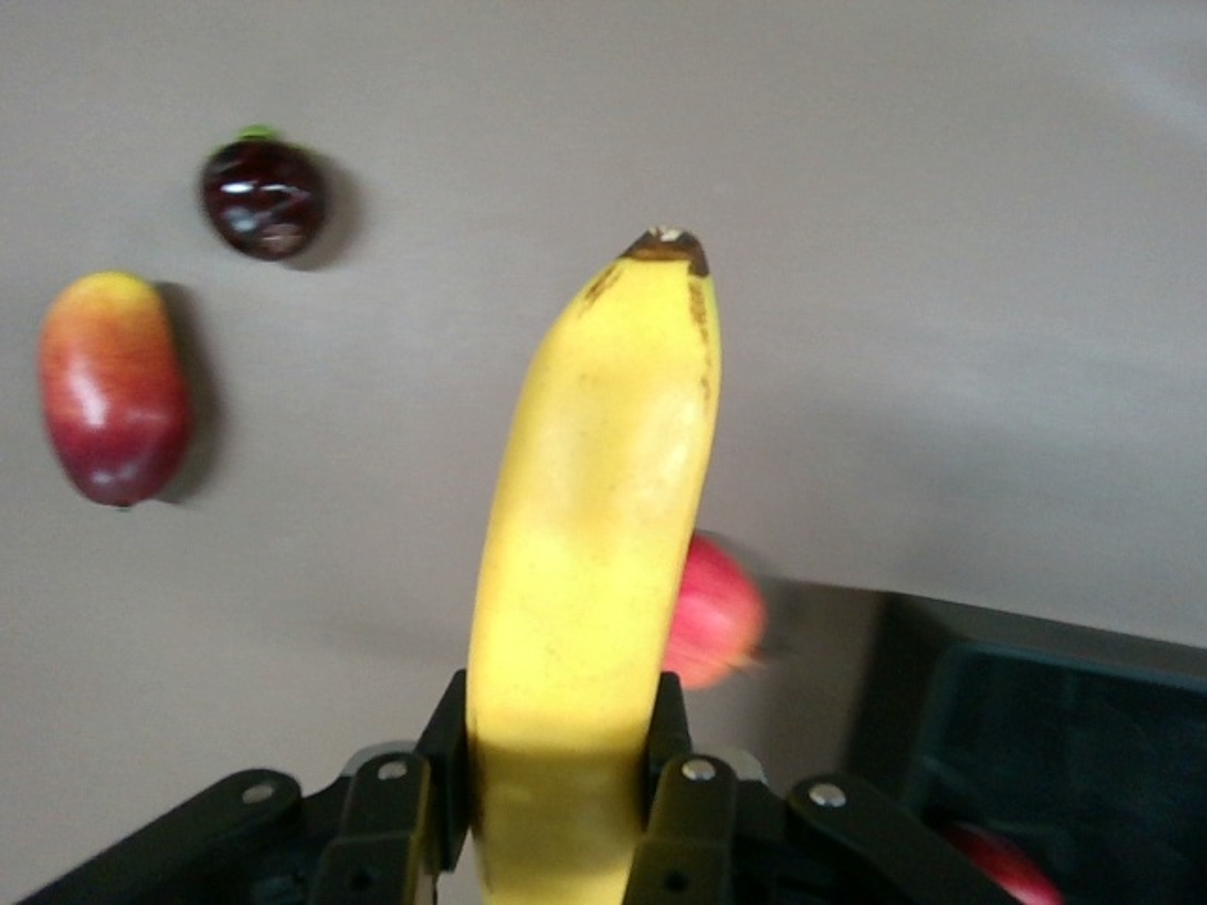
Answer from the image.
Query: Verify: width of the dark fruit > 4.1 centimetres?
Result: Yep.
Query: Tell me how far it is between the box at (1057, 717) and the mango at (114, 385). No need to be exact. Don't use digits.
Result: Fifty-five centimetres.
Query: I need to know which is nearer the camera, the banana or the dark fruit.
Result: The banana.
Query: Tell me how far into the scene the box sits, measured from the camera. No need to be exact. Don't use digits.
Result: Forty-three centimetres.
